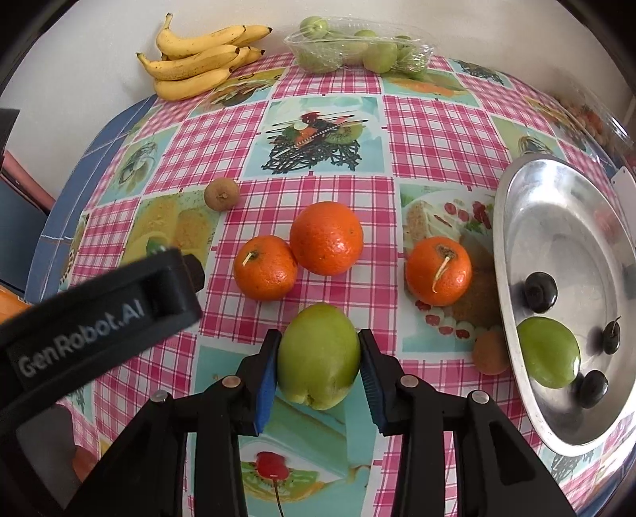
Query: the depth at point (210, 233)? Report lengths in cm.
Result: That's 16.9 cm.
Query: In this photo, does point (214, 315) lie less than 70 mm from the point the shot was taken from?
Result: No.
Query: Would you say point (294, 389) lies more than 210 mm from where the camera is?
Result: No.
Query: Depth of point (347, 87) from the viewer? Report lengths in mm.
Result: Its depth is about 210 mm.
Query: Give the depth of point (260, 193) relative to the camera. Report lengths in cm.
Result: Approximately 17.4 cm.
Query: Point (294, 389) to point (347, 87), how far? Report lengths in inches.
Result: 11.1 in
